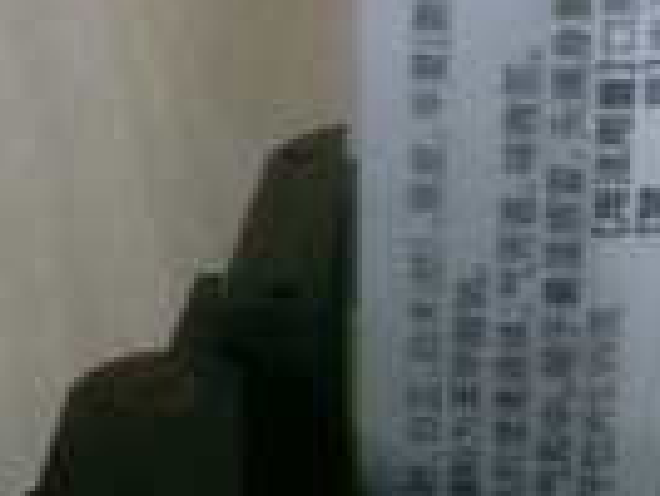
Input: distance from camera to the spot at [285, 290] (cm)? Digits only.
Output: 8.1
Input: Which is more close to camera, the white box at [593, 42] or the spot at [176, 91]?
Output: white box at [593, 42]
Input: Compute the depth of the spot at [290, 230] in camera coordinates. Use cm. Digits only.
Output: 9.0
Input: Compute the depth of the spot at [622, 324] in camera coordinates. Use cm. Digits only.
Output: 6.9
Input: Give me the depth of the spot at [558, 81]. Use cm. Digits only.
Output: 6.4
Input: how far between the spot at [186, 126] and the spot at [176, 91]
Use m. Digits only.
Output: 0.005
